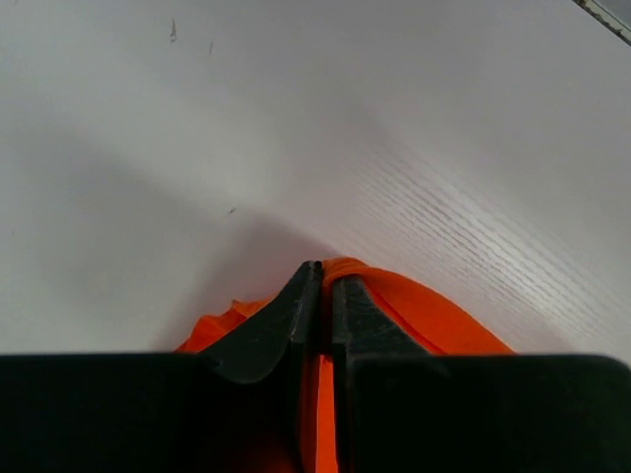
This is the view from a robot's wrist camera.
The orange t-shirt near 424,317 lies at roughly 24.3 centimetres from the camera.
The estimated depth of the point at 311,330 from the camera is 10.3 centimetres.
From where the picture was taken, the point at 217,35 is about 24.0 centimetres away.
The point at 144,94 lies at roughly 24.1 centimetres from the camera.
